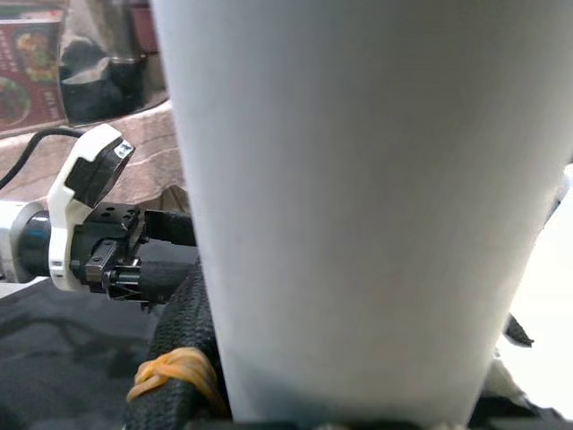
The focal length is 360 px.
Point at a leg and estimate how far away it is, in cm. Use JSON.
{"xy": [359, 206], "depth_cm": 4.3}
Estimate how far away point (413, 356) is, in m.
0.06
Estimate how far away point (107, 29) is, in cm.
58.1
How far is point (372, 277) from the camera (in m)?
0.05
